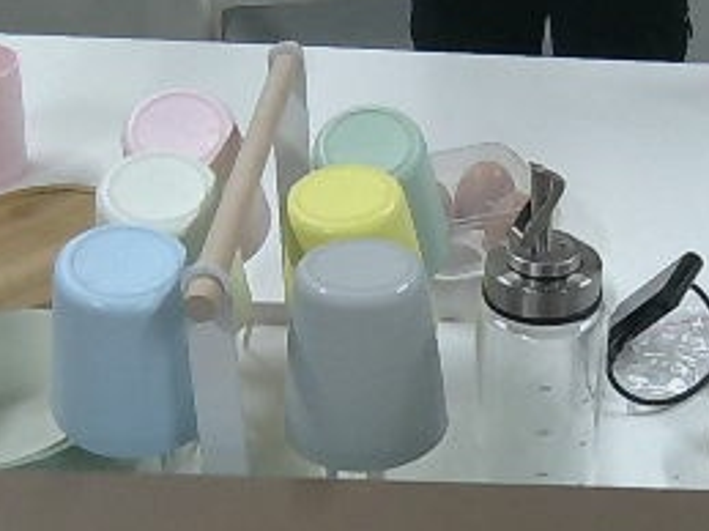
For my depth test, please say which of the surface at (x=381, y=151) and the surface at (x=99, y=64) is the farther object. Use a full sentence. Given the surface at (x=381, y=151) and the surface at (x=99, y=64), the farther one from the lens is the surface at (x=99, y=64).
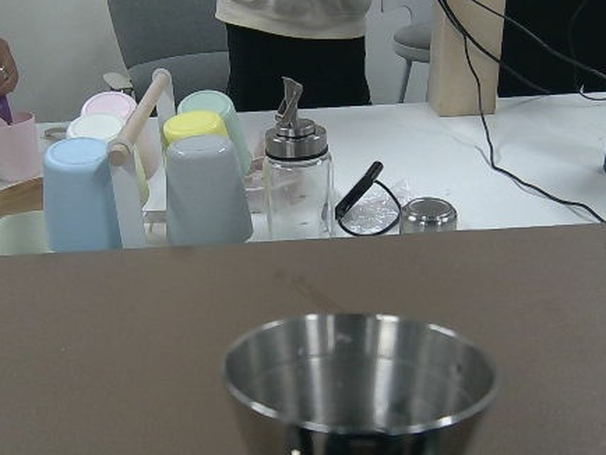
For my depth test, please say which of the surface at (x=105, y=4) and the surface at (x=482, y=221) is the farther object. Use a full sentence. Given the surface at (x=105, y=4) and the surface at (x=482, y=221), the farther one from the lens is the surface at (x=105, y=4).
